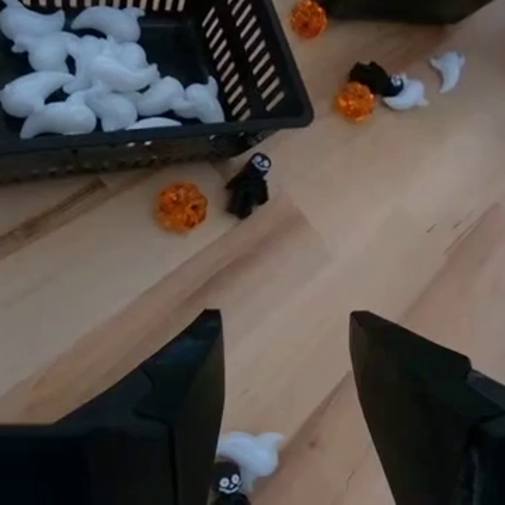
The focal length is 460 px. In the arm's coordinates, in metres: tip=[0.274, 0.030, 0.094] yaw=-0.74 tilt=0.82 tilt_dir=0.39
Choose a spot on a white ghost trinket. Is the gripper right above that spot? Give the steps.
White ghost trinket: at (250, 453)
Going straight down, the gripper lands at: (182, 378)
Offset right in the picture ~ 0.028 m
Offset up in the picture ~ -0.030 m
Picture right, in the arm's axes = (cos(yaw), sin(yaw)) = (cos(-0.74), sin(-0.74)) = (0.738, -0.674)
Picture up, in the arm's axes = (-sin(yaw), cos(yaw)) = (0.674, 0.738)
Move = offset right * picture right + offset up * picture up = 0.028 * (0.738, -0.674) + (-0.030) * (0.674, 0.738) = (0.000, -0.041) m
New position = tip + move = (0.274, 0.030) + (0.000, -0.041) = (0.274, -0.011) m
Distance to move = sqrt(0.000**2 + (-0.041)**2) = 0.041 m
Lined up (within 0.02 m)? 0.041 >= 0.02, so no
